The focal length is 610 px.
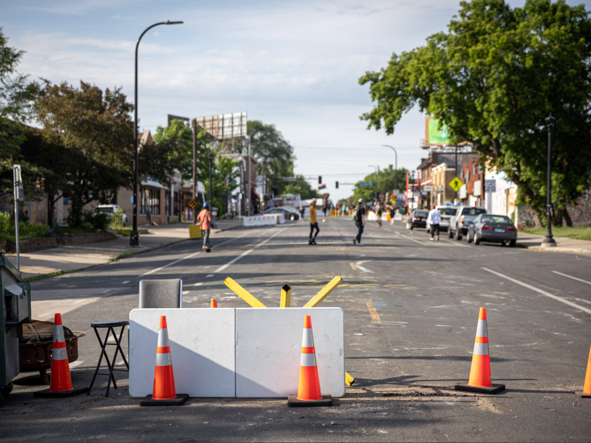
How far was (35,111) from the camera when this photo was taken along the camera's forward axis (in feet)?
88.3

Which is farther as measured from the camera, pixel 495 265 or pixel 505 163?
pixel 505 163

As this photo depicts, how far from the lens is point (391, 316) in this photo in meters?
9.91

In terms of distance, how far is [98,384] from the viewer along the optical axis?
6475 millimetres

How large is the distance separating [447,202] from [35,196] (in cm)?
5157

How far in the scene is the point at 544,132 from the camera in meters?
35.4

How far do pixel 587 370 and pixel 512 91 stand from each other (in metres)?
32.2

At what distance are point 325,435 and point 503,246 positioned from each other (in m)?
25.4

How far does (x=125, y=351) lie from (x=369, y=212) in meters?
70.7

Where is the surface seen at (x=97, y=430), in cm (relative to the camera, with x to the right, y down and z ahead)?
(-159, 168, 485)

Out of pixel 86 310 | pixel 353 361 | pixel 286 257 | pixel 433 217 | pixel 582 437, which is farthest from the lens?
pixel 433 217

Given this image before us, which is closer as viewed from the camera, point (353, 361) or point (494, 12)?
point (353, 361)

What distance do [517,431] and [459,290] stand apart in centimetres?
836

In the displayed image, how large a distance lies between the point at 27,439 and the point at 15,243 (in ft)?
62.2

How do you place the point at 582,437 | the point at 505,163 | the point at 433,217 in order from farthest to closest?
the point at 505,163 → the point at 433,217 → the point at 582,437

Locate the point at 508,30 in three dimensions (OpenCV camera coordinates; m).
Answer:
(12.41, -11.14, 35.58)

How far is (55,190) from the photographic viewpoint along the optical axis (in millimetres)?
25547

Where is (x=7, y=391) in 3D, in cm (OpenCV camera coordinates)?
(-290, 172, 609)

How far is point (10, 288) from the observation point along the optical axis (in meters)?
5.88

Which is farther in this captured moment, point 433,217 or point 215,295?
point 433,217

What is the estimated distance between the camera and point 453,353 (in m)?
7.47

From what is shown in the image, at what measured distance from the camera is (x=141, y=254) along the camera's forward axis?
79.4ft

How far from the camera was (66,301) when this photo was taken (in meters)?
12.1
